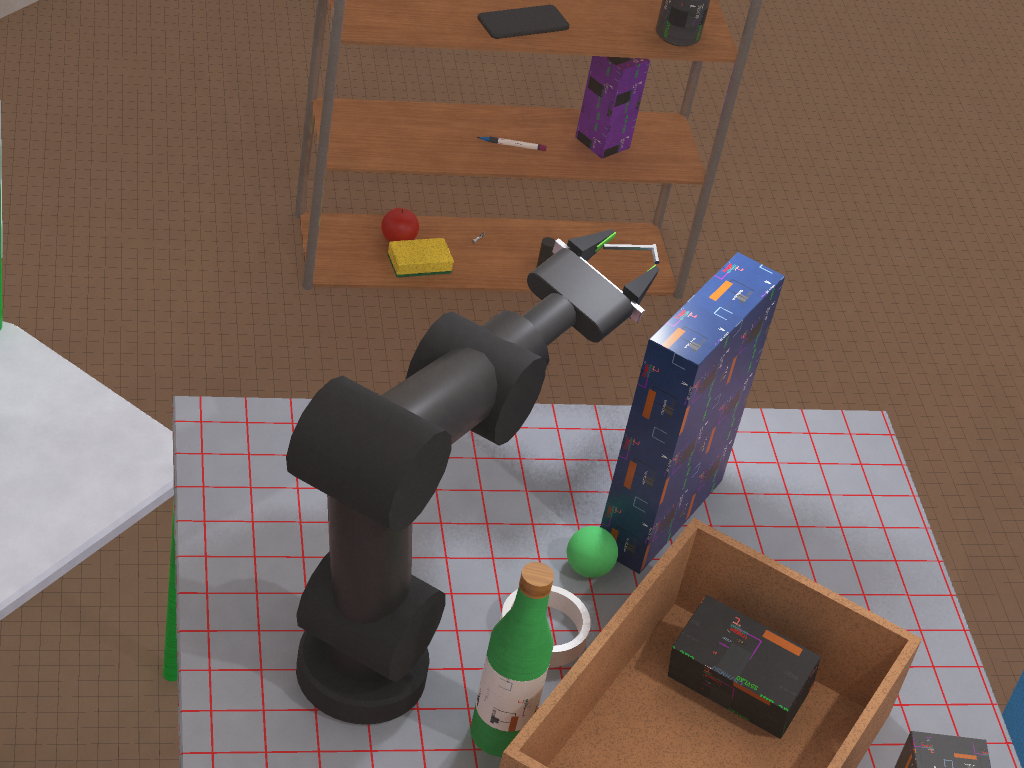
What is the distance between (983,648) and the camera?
347.6 cm

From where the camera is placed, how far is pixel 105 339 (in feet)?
12.163

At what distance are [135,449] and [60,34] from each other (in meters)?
1.773

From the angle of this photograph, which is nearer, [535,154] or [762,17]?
[535,154]

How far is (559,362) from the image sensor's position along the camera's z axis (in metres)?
3.849

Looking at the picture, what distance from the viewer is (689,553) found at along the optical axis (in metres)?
2.162

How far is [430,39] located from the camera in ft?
11.758

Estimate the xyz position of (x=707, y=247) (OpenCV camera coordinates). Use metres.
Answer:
(0.391, -0.273, 4.178)

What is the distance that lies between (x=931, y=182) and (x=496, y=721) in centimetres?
273.7

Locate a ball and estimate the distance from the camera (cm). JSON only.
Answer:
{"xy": [592, 551], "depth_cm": 219.3}

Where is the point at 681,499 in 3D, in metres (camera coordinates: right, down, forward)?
(0.182, 0.124, 2.246)

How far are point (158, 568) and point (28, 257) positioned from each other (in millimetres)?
802

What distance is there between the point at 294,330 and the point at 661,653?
1.771 m

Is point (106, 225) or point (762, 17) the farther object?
point (762, 17)

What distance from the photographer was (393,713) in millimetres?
2036

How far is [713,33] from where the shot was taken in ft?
12.266

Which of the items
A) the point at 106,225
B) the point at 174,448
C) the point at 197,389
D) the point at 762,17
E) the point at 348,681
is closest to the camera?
the point at 348,681

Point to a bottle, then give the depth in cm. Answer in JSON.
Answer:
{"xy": [515, 664], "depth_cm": 194.3}

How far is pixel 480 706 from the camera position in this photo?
201.0 cm
